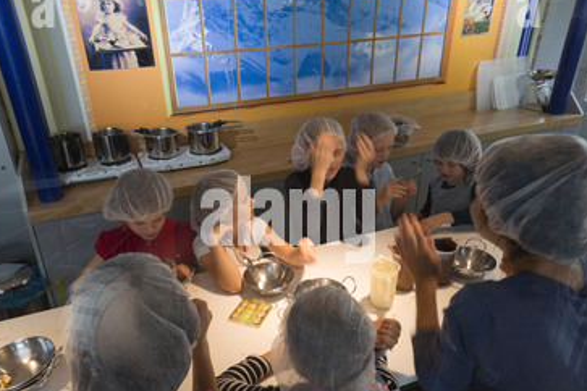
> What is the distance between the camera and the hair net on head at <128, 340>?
34.1 inches
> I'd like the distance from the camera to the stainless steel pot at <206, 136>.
85.9 inches
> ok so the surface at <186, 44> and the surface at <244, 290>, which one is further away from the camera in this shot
The surface at <186, 44>
